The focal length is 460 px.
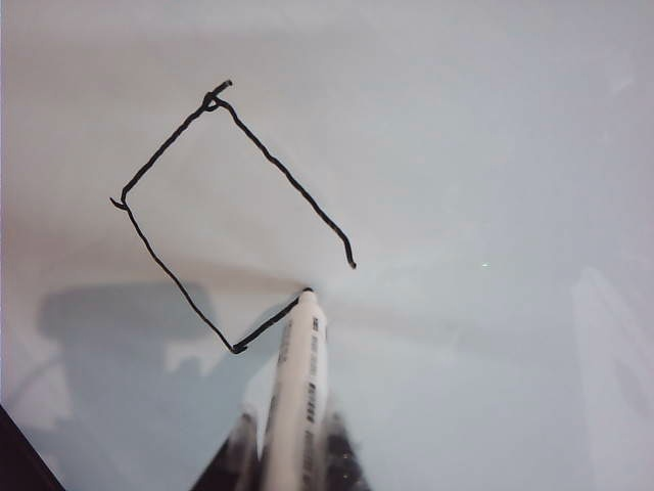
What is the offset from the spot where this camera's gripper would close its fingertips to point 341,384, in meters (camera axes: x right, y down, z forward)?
(0.013, 0.020, 0.095)

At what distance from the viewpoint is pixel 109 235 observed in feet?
0.746

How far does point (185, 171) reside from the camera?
0.197m

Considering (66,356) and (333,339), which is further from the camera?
(66,356)

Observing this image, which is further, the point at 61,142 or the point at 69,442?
the point at 69,442

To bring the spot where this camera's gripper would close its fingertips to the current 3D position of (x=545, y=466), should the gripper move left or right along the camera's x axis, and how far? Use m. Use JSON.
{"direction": "right", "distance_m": 0.084}

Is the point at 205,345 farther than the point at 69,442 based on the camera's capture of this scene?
No

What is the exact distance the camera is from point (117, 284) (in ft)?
0.770

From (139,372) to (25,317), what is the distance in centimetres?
9.1

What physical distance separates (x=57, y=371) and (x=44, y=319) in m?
0.034

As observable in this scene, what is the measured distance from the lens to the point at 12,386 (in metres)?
0.307

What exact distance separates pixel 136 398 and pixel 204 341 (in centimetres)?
6.8

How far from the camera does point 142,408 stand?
0.252 meters

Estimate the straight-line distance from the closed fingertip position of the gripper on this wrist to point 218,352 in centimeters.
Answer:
13.1

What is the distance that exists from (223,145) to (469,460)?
0.155m

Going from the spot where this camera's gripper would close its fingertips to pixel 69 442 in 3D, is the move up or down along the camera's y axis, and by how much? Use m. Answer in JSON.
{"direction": "down", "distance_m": 0.088}

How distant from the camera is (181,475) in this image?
253mm

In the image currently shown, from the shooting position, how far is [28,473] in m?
0.314

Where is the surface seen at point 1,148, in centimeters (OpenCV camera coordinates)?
(-17.4, -5.0, 24.5)

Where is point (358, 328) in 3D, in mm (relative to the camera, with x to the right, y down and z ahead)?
(10, 33, 182)

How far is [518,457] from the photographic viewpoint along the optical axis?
16.8 centimetres

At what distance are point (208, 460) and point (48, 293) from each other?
129 mm

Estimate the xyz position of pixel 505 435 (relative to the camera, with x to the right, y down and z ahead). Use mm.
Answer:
(62, 69, 168)

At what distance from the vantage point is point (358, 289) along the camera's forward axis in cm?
17.8
